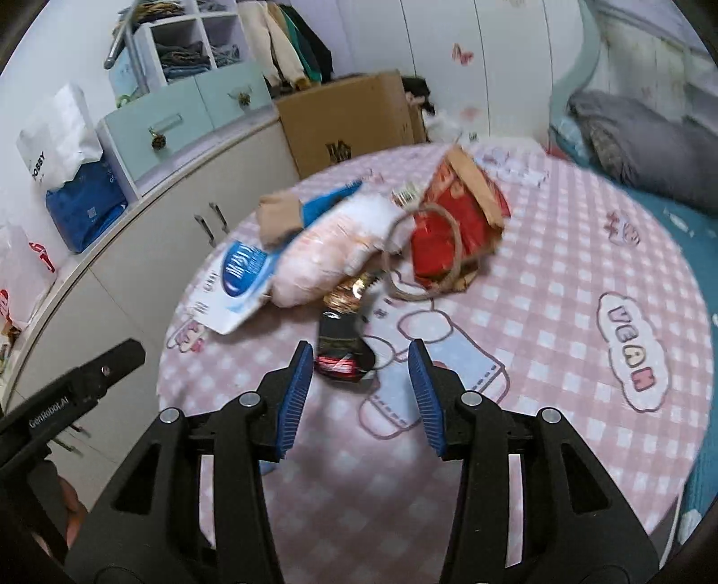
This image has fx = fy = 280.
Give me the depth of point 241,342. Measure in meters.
That's 0.203 m.
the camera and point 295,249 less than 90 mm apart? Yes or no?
no
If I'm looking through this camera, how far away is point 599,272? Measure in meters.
About 0.166 m from the camera.
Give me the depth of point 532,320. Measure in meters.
I'd say 0.158 m.
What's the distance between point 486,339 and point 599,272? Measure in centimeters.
Approximately 12.6 cm.
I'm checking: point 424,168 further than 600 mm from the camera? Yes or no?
no
